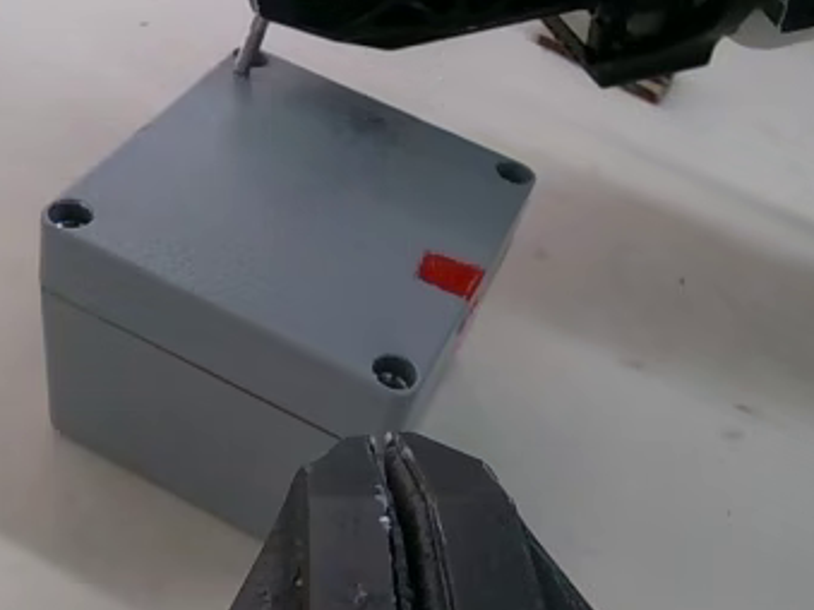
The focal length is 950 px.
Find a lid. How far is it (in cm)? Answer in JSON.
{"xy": [291, 236], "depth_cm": 17.2}
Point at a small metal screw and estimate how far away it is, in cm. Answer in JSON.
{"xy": [248, 44], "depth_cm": 19.9}
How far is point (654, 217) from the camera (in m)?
0.292
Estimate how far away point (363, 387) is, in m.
0.156
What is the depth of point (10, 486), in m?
0.193
